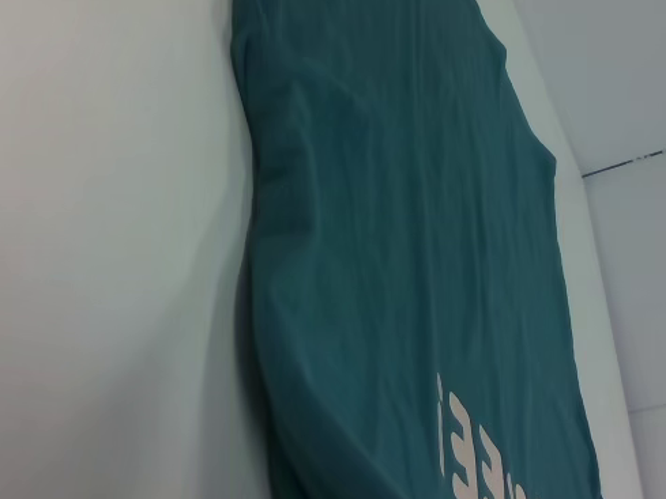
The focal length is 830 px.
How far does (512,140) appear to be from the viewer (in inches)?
28.62

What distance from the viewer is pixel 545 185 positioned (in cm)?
81.1

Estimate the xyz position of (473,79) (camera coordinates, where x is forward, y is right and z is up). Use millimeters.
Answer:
(641, 107, 131)

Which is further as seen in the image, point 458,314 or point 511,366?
point 511,366

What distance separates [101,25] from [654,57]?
3.208ft

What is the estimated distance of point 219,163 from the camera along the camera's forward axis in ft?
0.829

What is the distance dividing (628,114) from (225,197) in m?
0.988

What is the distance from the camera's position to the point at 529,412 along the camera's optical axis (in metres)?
0.518

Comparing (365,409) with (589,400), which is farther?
(589,400)

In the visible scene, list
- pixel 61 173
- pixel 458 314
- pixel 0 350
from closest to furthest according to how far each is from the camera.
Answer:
pixel 0 350 → pixel 61 173 → pixel 458 314

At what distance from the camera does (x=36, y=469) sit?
15.7 cm

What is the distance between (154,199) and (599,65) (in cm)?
96.1

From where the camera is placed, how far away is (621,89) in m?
1.096

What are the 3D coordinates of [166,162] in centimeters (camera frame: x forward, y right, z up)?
(22.6, -4.5, 2.4)

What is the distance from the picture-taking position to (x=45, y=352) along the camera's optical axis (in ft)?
0.549

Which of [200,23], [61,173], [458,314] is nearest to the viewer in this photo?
[61,173]

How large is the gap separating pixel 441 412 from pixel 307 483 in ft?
0.469

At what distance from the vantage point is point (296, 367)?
0.786 ft

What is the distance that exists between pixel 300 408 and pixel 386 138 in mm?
201

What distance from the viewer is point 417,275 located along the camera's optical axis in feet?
1.283

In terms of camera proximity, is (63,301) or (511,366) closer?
(63,301)

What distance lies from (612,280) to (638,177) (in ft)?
0.545

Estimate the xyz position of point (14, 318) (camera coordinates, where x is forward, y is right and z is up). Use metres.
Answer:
(0.162, -0.062, -0.014)
